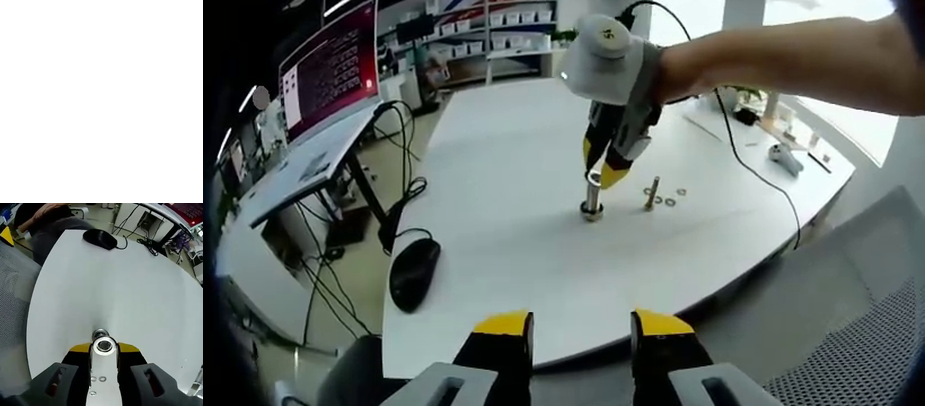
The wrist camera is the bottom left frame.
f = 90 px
The vector from the threaded stud at 100,333 to the spot at pixel 53,255 has a length of 25.0 cm.
Compared with the silver washer at 103,345, the threaded stud at 100,333 is farther from the lens by 5.0 cm.
The spot at pixel 53,255 appears at a camera distance of 20.6 cm.
The z-distance from the camera to the spot at pixel 115,229 is 129.2 cm.
The z-distance from the camera to the spot at pixel 146,330 is 20.8 cm.
Measured from the camera, the spot at pixel 128,251 is 24.3 cm away.
